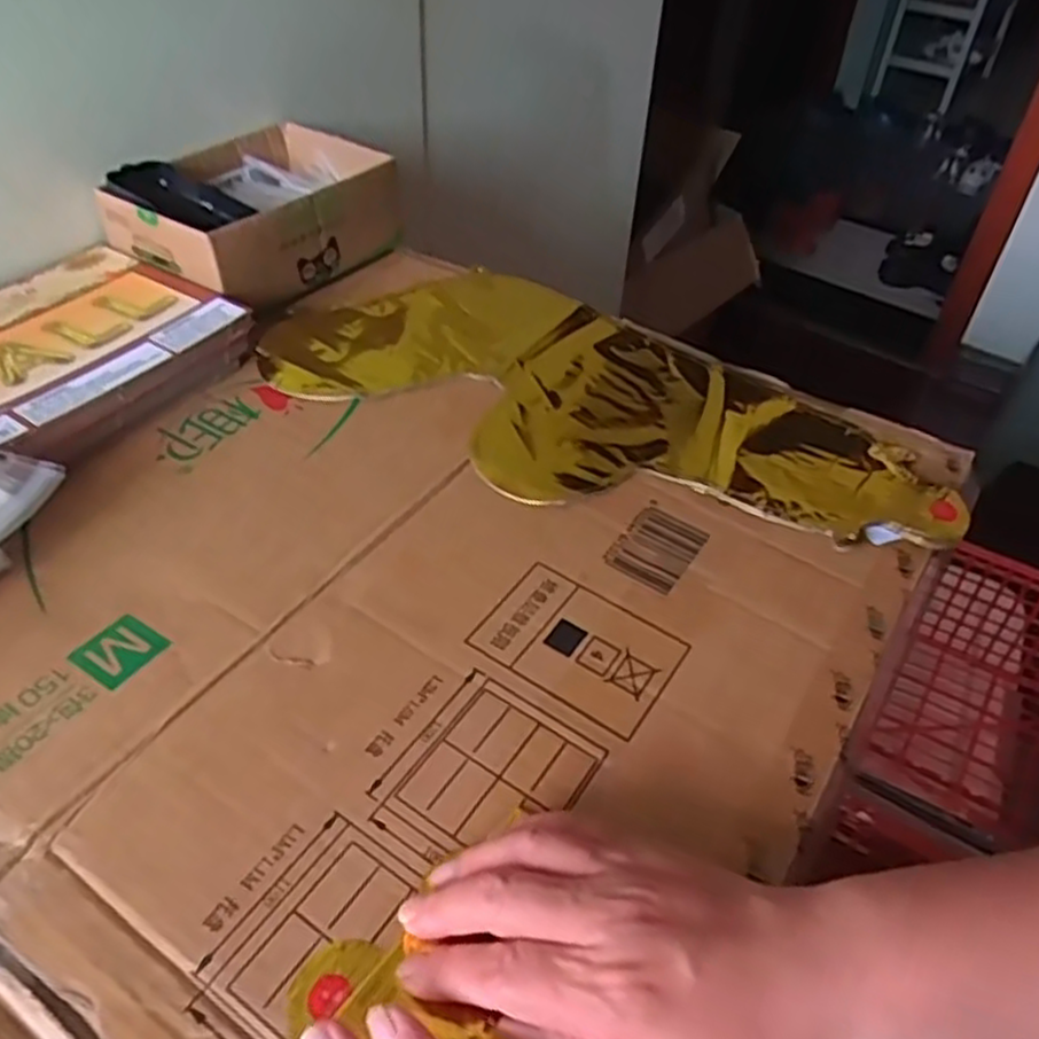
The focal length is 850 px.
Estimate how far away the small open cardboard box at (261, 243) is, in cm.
63.5
